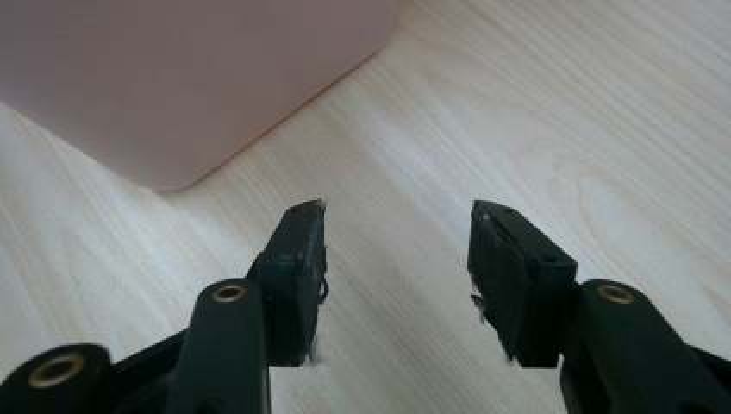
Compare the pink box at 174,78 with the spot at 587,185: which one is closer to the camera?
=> That's the pink box at 174,78.
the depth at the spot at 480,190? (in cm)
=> Maybe 16.9 centimetres.
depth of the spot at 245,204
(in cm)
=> It's 16.4 centimetres away.
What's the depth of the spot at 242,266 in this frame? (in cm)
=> Approximately 15.6 centimetres.
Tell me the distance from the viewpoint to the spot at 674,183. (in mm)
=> Somewhere near 173 millimetres.
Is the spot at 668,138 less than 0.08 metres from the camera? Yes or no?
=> No.
